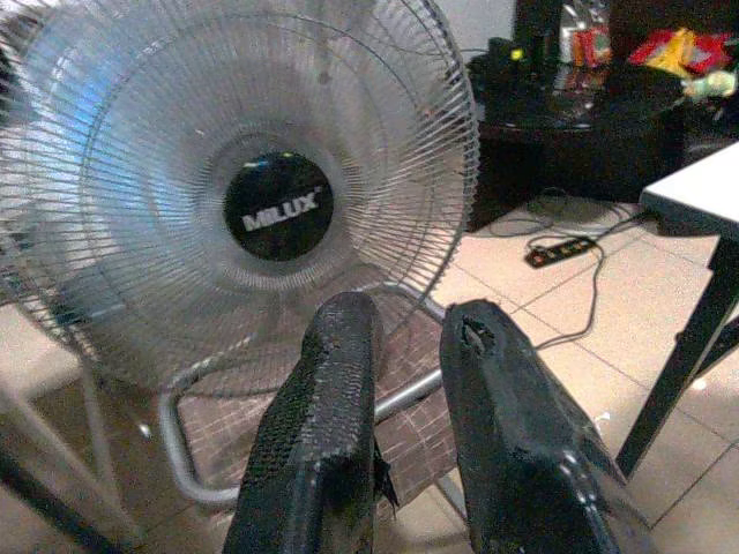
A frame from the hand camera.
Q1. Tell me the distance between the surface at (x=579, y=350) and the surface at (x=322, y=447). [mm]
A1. About 1031mm apart.

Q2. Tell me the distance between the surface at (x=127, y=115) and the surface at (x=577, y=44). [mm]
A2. About 1371mm apart.

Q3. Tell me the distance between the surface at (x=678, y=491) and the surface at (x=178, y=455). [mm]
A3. About 842mm apart.

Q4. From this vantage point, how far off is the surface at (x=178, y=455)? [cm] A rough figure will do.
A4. 44cm, roughly.

